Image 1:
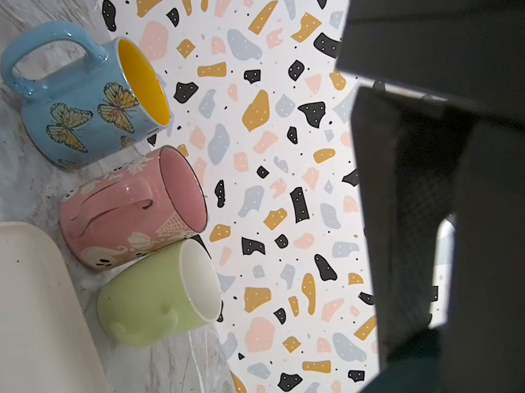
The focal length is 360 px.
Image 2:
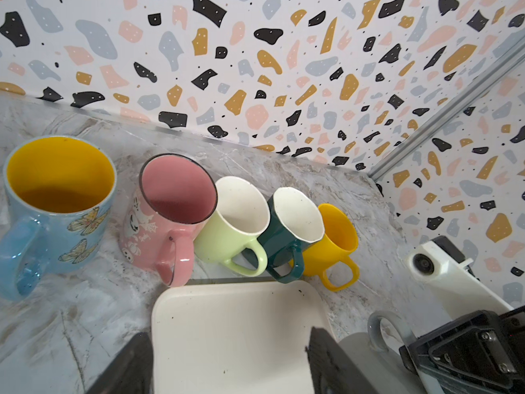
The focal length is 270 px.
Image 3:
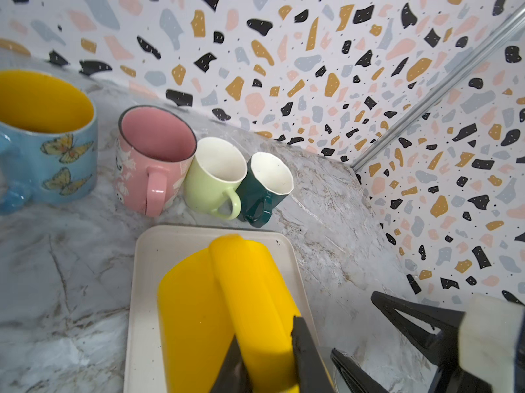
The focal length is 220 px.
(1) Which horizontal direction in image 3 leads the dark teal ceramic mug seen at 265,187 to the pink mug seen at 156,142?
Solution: Left.
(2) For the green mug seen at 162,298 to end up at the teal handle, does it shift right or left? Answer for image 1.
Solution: Left.
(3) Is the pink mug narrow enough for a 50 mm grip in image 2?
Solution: No.
